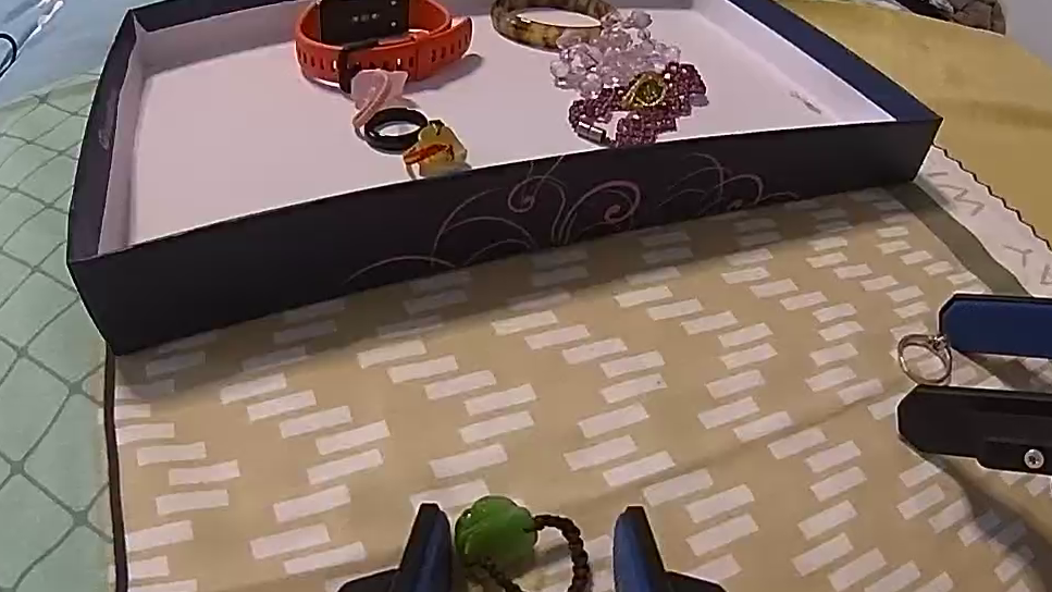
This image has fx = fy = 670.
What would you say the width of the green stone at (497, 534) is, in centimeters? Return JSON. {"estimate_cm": 1.5}
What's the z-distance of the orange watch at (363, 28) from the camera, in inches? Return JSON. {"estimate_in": 10.4}
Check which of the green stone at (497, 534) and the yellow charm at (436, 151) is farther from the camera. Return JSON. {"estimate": "yellow charm"}
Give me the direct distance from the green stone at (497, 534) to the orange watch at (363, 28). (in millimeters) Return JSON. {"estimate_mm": 239}
